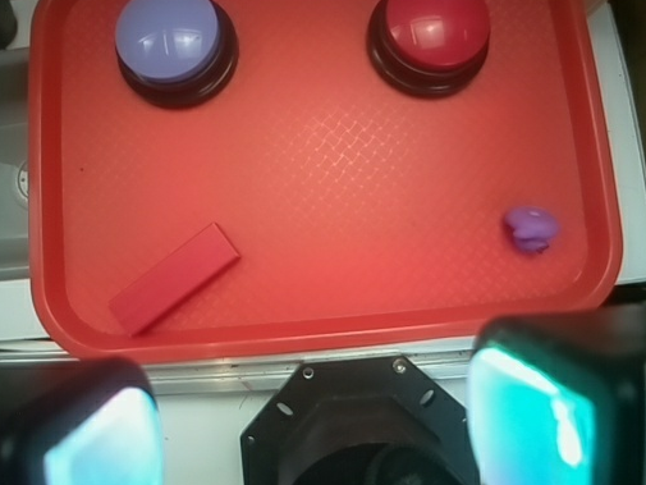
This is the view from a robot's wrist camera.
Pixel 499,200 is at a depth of 309 mm.
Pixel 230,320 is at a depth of 302 mm.
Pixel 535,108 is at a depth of 312 mm.
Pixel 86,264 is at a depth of 302 mm.
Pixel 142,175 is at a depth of 306 mm.
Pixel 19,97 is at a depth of 310 mm.
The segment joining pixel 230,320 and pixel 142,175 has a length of 124 mm.
